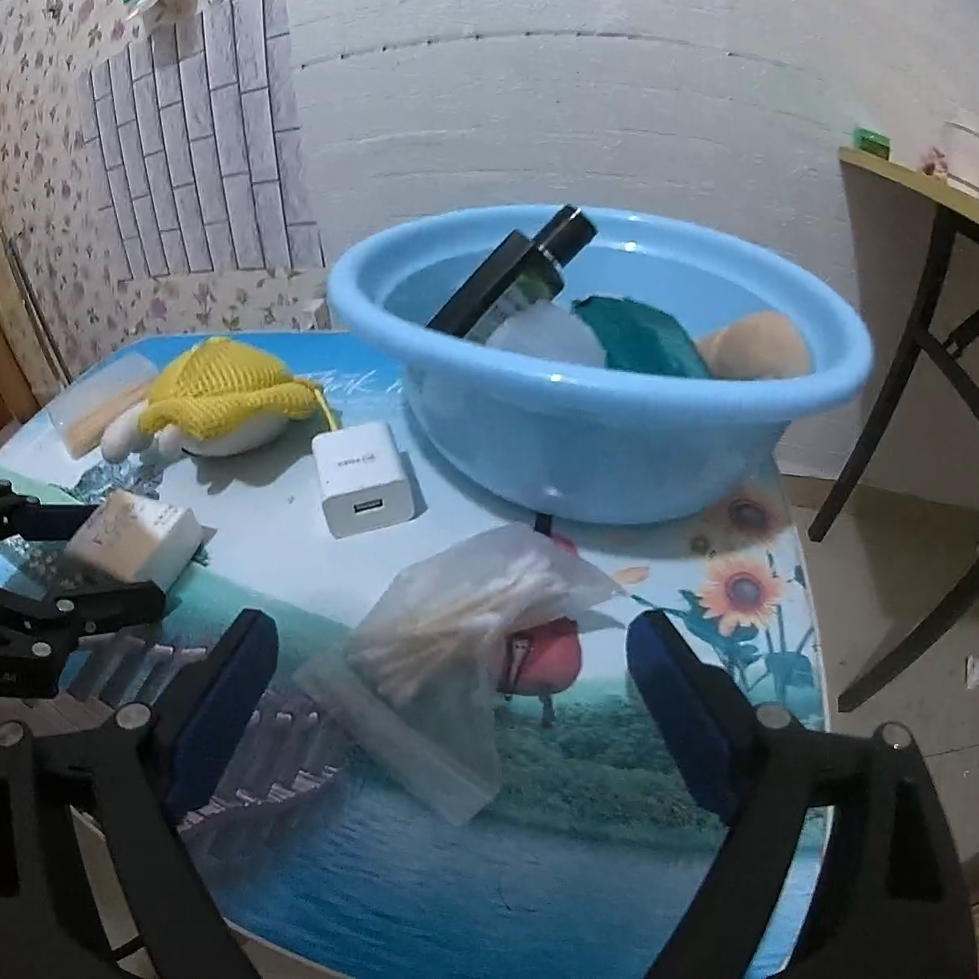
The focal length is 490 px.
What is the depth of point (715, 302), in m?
0.26
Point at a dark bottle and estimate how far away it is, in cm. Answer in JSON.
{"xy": [522, 271], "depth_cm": 22.3}
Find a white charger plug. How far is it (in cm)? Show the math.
Location: (366, 491)
Opposite edges: (319, 488), (403, 467)
Span in the image = √((403 − 319)² + (488 − 467)²) = 87 px
True span ≈ 3.6 cm
Depth = focal length × true span / span in the image = 490 × 3.6 / 87 = 20.3 cm
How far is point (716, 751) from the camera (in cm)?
6.4
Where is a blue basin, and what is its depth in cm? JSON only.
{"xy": [593, 445], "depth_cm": 15.4}
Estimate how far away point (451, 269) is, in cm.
28.4
